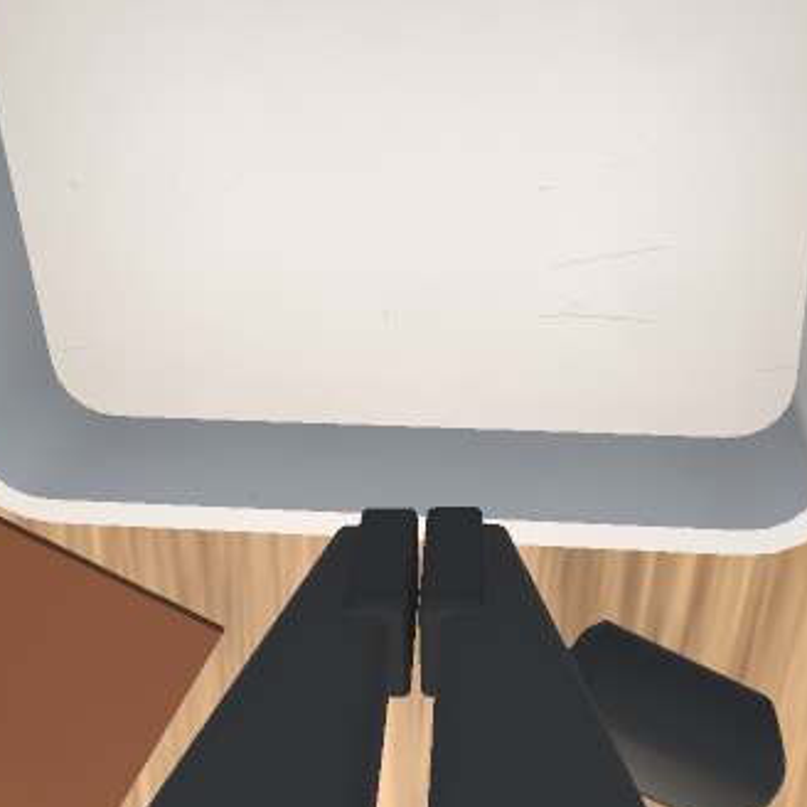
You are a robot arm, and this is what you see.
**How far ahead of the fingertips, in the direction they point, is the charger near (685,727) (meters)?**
about 0.067 m

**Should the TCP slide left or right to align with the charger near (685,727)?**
right

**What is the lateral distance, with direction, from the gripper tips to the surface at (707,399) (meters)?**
0.050 m right

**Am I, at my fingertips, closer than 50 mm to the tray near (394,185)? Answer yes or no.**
no

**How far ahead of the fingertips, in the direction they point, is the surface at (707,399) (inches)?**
about 3.2 in

